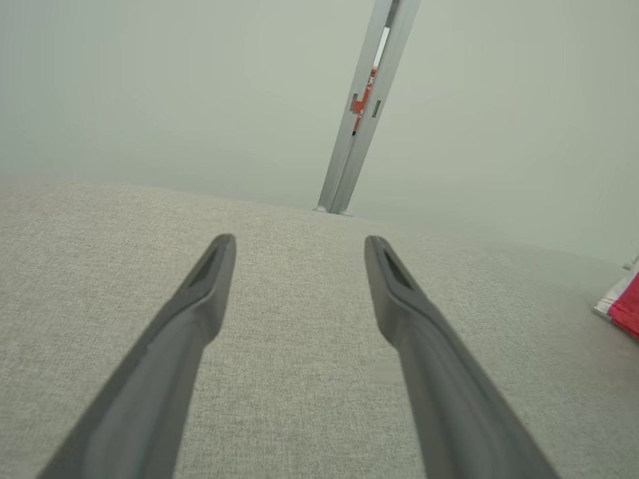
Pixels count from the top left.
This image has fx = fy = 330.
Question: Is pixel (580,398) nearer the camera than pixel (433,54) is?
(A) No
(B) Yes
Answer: (B)

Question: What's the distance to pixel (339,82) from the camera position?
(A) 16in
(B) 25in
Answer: (B)

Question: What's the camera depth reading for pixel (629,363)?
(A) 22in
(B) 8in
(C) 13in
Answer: (C)

